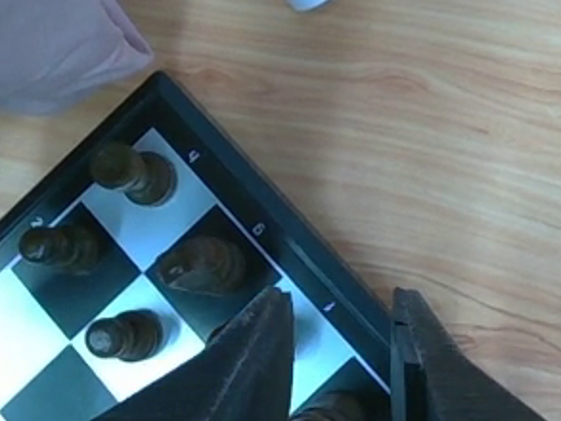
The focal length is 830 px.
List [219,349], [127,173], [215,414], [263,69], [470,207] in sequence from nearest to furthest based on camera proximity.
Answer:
[215,414] < [219,349] < [127,173] < [470,207] < [263,69]

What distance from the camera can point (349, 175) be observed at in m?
0.269

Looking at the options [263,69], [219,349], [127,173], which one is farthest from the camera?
[263,69]

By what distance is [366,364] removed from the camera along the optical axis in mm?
244

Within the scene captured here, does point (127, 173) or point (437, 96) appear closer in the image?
point (127, 173)

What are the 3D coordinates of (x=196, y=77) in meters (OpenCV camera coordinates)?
(-0.028, -0.045, 0.285)

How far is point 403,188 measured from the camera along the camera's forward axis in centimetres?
26.5

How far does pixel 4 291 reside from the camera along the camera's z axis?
27.4 centimetres

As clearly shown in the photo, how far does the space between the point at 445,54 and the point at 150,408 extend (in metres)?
0.202

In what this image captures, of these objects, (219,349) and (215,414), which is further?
(219,349)

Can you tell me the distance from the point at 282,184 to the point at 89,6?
0.104 m

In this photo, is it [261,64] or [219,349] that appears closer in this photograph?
[219,349]

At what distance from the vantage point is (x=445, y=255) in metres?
0.259

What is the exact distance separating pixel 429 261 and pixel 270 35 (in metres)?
0.093

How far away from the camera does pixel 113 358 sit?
262 millimetres

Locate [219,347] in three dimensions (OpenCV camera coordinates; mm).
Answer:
(-8, 18, 113)

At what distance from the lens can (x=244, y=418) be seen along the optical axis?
95 mm

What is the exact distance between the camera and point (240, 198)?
259mm

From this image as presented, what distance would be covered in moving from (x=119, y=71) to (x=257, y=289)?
77mm

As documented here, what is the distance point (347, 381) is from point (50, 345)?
0.095 meters

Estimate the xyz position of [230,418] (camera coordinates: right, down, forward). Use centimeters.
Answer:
(-0.5, 2.2, 8.9)

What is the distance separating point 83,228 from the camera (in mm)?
265

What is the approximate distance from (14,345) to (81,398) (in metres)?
0.028
